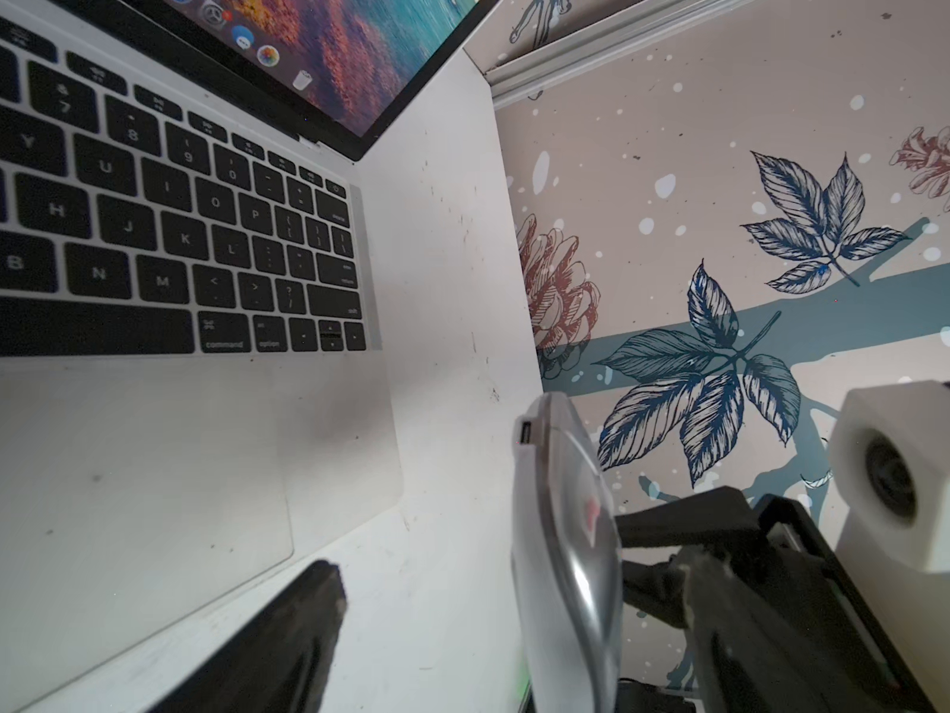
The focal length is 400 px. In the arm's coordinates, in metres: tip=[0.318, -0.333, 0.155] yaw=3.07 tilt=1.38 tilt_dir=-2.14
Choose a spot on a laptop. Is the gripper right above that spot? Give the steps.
Laptop: at (177, 441)
Where the gripper would land: (147, 591)
Error right in the image ≈ -0.011 m (measured parallel to the ground, though from here the point appears right of the landing spot)
Error up in the image ≈ 0.046 m
Image right, in the arm's axes = (cos(yaw), sin(yaw)) = (cos(3.07), sin(3.07)) = (-0.997, 0.072)
Image up, in the arm's axes = (-sin(yaw), cos(yaw)) = (-0.072, -0.997)
Move = error right × image right + error up × image up = -0.011 × (-0.997, 0.072) + 0.046 × (-0.072, -0.997) = (0.008, -0.047) m
Target = tip + move = (0.318, -0.333) + (0.008, -0.047) = (0.326, -0.380) m
Distance to move = √(0.008² + (-0.047)²) = 0.048 m
Lined up (within 0.02 m)? 0.048 ≥ 0.02, so no
